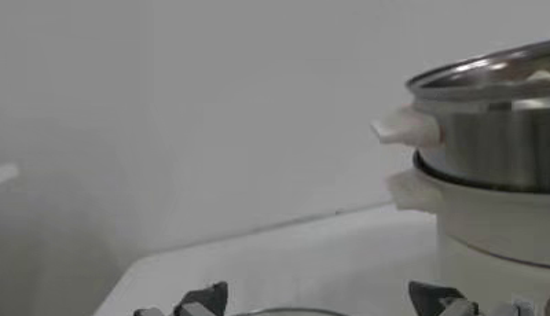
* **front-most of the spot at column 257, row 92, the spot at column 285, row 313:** the spot at column 285, row 313
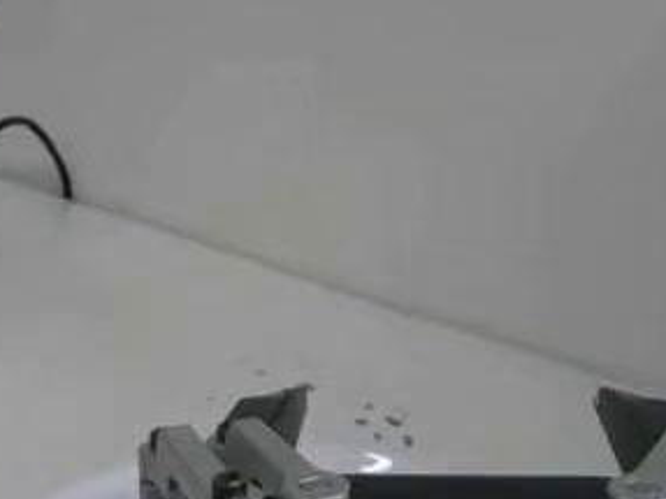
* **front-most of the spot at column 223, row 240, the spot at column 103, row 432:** the spot at column 103, row 432
